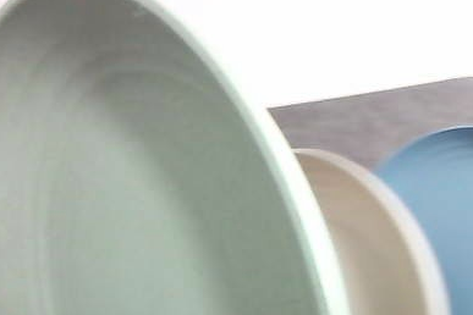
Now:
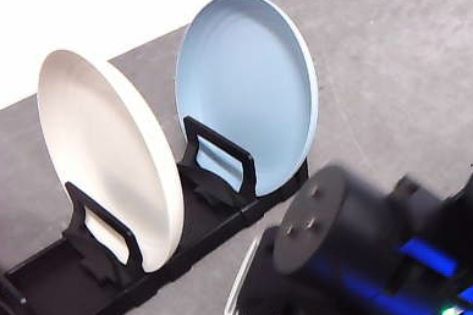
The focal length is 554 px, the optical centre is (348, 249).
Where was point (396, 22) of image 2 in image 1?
out of view
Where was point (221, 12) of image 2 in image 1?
[462, 141]
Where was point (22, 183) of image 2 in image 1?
hidden
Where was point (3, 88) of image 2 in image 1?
hidden
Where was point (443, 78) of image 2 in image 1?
out of view
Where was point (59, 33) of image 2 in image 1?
hidden
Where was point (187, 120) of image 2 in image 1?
hidden
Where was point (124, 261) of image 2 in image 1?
out of view
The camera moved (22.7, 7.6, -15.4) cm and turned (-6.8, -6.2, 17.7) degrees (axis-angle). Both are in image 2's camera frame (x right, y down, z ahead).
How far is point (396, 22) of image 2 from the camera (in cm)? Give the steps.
In image 1: out of view, so can't triangulate
Depth by eye ≈ 89.3 cm
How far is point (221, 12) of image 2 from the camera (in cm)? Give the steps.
In image 1: (462, 141)
Lens distortion: small
Without the rotation = (462, 141) rotated by (6.8, 6.2, -17.7) degrees = (479, 27)
Parallax in x = 479 - 221 = 258 px
Pixels from centre = 479 - 348 = 131 px
Depth = (focal length × move right - pixels from centre × move ahead) / parallax = (554 × 22.7 - 131 × (-15.4)) / 258 = (12575.8 - (-2017.4)) / 258 = 14593.2 / 258 = 56.6 cm
